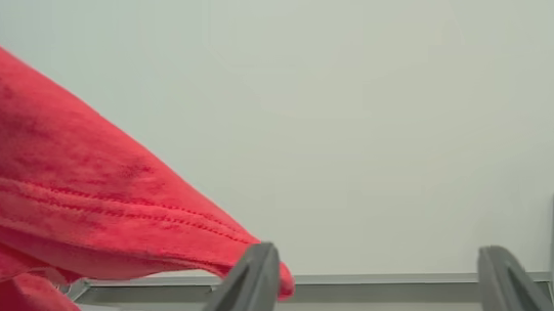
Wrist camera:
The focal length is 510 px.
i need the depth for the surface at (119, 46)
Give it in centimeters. Approx. 87.0 centimeters
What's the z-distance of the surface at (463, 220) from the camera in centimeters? Approx. 78.6 centimeters
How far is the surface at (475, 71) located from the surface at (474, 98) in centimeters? Approx. 4.0 centimeters
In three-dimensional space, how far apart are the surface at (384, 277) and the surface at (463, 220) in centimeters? Approx. 18.4 centimeters
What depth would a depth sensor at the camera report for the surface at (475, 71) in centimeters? Approx. 69.8 centimeters
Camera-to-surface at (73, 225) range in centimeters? Approx. 18.0 centimeters
